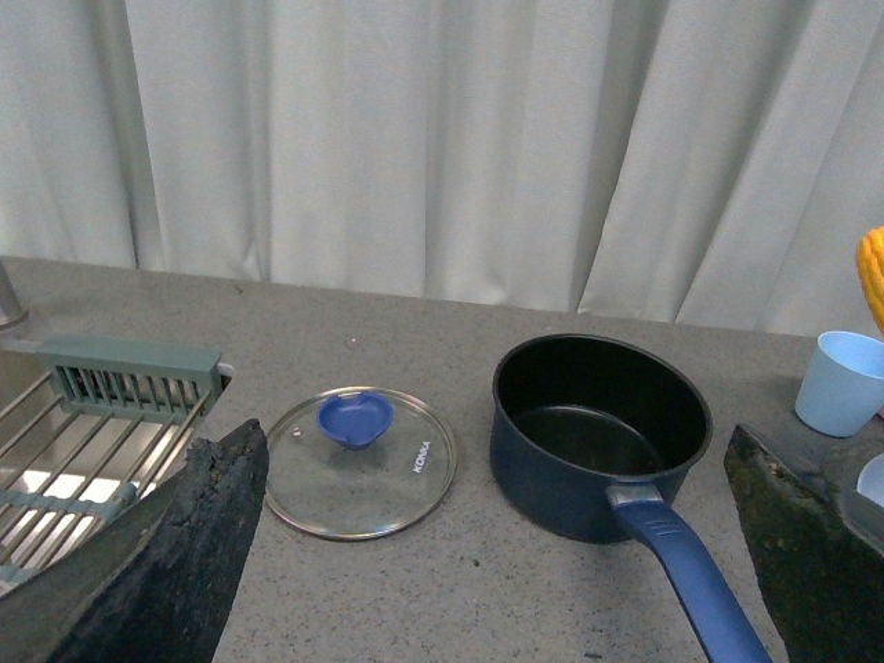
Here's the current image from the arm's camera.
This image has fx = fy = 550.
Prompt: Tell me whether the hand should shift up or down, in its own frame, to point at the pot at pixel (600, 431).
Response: down

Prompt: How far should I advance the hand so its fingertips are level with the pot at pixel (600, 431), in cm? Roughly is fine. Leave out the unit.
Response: 33

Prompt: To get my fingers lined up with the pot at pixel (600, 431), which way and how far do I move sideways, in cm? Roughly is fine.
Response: 14 right

